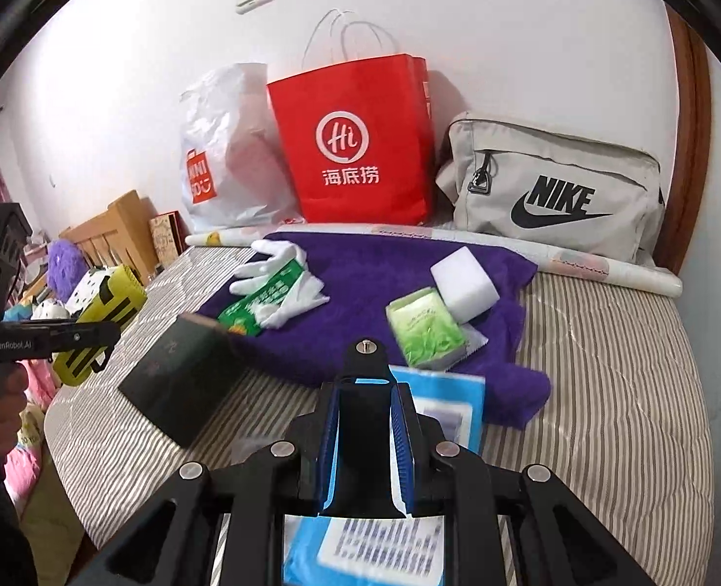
Query: Find the depth of the pouch at [114, 295].
Result: 175 mm.
Query: How far is it from the pouch at [114, 295] over to the point at [498, 221]?
Result: 429 mm.
Query: I want to know how far the dark box at [183, 374] is from the camera.
Result: 230 mm.
Query: Camera distance of the blue tissue pack at [437, 403]?
Result: 174 mm.
